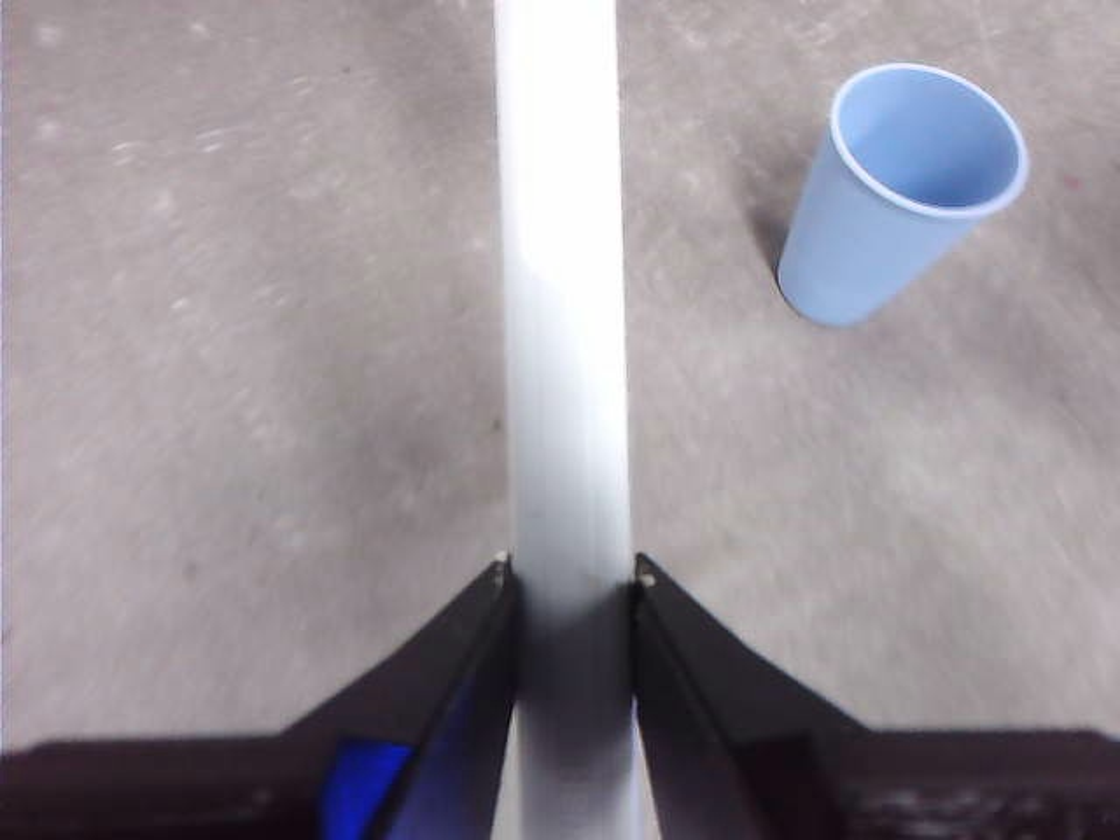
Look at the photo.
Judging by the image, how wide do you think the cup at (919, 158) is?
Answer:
about 7.6cm
